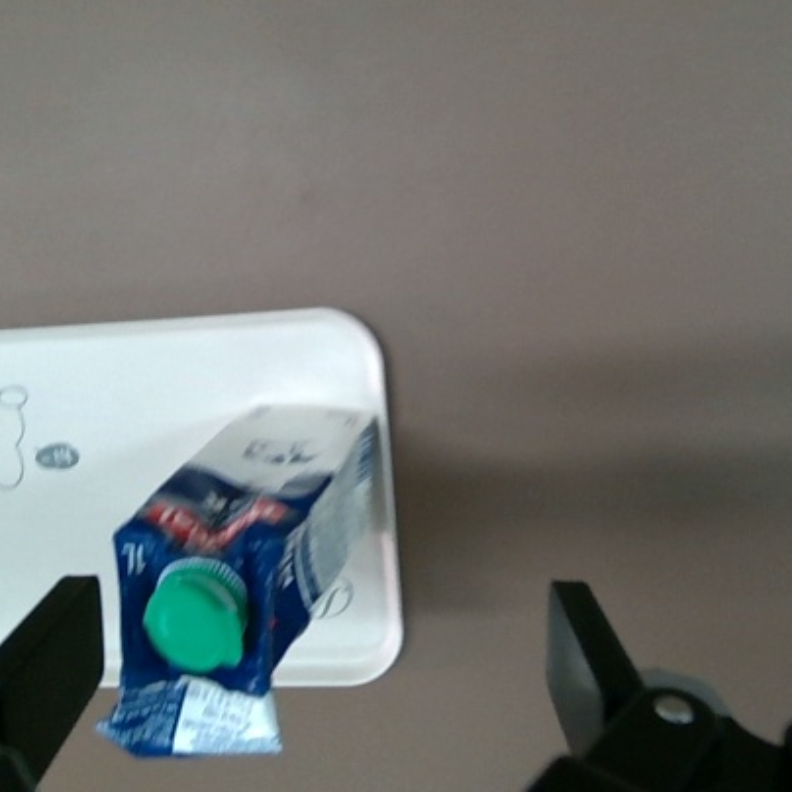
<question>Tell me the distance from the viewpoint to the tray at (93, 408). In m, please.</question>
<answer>I'd estimate 0.451 metres.</answer>
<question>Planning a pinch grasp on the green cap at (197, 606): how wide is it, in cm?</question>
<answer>Somewhere near 3.4 centimetres.</answer>
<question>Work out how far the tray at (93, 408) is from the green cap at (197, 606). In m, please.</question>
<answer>About 0.244 metres.</answer>
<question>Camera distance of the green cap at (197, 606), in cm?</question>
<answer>The camera is 23.9 centimetres from the green cap at (197, 606).</answer>
